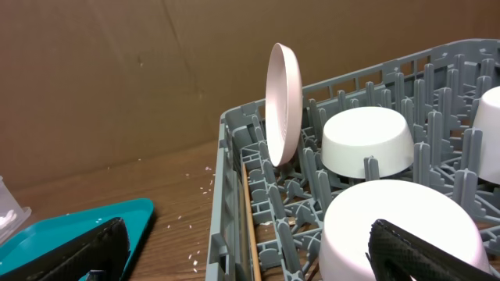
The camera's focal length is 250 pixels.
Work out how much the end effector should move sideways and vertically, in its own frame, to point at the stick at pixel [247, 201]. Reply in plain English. Shift 0.002 m left and 0.160 m down.
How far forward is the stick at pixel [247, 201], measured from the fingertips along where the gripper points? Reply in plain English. 0.220 m.
